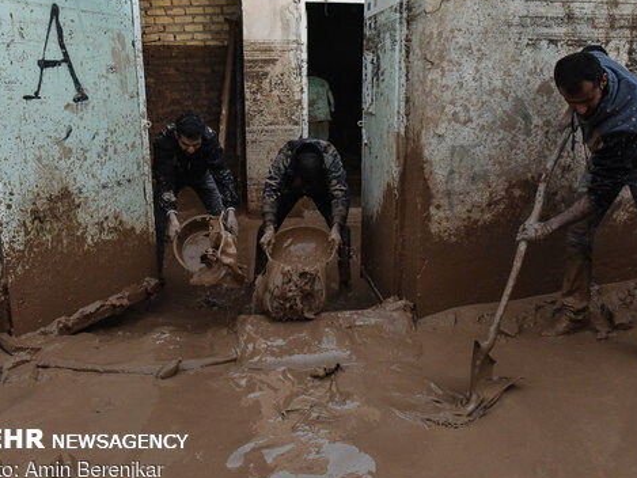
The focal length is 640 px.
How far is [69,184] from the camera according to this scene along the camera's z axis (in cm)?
412

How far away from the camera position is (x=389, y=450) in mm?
2830

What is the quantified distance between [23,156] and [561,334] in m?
3.37

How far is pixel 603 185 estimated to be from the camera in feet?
10.3

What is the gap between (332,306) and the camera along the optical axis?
484 centimetres

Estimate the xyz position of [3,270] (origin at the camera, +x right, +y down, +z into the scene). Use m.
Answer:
(-1.82, 0.18, 3.81)

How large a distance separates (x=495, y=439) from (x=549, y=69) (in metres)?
2.21

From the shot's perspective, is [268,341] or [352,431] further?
[268,341]

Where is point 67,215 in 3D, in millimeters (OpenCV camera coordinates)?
(-1589, -153, 4137)

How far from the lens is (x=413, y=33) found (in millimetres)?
3750

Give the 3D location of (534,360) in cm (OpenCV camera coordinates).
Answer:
(123, 69, 359)

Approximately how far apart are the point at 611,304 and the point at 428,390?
154 cm

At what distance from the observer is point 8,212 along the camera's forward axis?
3.77m

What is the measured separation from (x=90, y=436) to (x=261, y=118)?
16.6 ft

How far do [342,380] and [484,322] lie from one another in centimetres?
114

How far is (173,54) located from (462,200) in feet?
18.1

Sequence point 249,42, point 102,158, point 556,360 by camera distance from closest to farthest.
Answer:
1. point 556,360
2. point 102,158
3. point 249,42

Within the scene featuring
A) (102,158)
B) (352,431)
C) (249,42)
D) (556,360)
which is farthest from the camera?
(249,42)

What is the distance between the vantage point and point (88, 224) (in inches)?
169

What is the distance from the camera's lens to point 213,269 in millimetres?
4244

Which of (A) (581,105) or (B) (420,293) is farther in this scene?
(B) (420,293)

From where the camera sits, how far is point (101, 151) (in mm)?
4282
